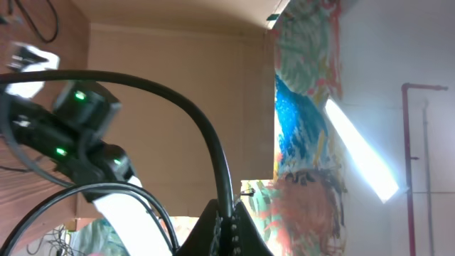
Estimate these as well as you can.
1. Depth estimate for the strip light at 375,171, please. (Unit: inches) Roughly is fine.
Close to 67 in.
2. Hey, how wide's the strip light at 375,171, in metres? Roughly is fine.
About 0.16 m across.
